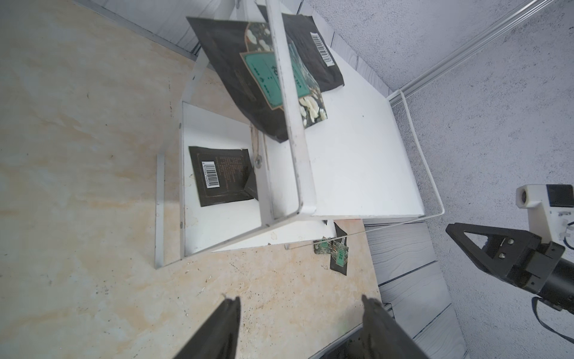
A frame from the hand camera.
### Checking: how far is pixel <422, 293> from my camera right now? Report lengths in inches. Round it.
28in

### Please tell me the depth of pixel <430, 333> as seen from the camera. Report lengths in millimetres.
692mm

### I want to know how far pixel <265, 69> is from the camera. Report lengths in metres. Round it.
0.13m

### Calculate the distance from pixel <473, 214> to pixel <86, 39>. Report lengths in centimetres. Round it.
102cm

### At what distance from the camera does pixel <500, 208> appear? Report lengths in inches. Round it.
23in

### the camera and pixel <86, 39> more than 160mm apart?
yep

